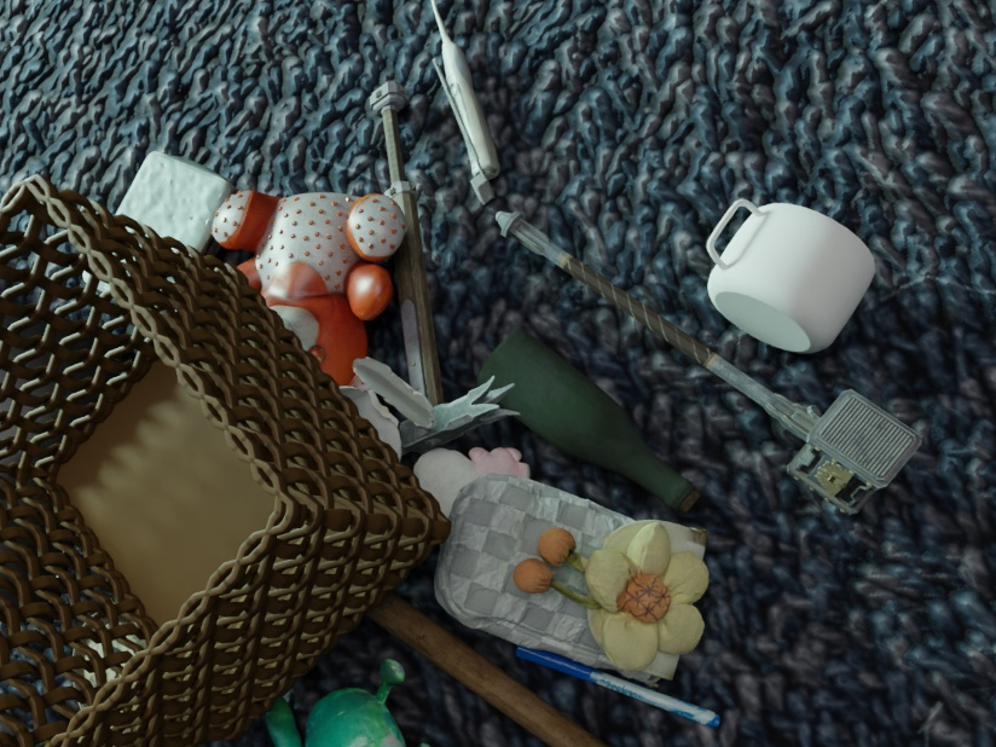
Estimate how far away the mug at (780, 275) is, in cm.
75.8
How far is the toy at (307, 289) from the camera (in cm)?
83.8
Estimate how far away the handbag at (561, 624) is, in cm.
72.8
